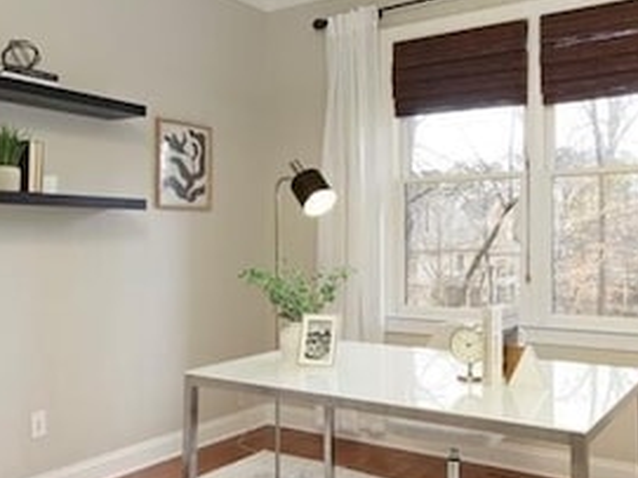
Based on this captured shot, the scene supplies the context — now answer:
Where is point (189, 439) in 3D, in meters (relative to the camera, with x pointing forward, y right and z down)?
(2.57, -0.48, 0.75)

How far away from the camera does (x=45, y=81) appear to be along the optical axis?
9.95 feet

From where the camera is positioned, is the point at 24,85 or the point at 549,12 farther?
the point at 549,12

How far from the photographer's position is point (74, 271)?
3395mm

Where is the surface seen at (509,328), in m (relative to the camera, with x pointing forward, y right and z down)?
(2.32, 0.66, 0.31)

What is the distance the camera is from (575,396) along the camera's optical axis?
2.03m

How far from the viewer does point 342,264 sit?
4.04m

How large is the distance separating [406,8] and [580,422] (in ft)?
9.39

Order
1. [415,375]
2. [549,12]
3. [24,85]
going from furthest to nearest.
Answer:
[549,12], [24,85], [415,375]

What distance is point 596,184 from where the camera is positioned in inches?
133

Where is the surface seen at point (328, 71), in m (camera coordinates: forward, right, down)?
(4.18, 0.07, -1.01)

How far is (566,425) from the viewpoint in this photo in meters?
1.73

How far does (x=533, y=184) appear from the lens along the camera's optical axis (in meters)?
3.54

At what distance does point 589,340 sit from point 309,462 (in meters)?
1.60

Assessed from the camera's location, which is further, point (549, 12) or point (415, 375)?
point (549, 12)

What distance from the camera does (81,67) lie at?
343 centimetres

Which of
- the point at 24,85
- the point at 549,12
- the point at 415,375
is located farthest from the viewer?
the point at 549,12

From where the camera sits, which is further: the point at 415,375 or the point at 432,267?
the point at 432,267

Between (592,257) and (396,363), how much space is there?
1385mm

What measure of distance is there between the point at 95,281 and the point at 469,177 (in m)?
2.06

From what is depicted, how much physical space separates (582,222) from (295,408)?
2.14m

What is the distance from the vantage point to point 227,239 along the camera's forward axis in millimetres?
4283

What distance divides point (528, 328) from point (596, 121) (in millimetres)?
1109
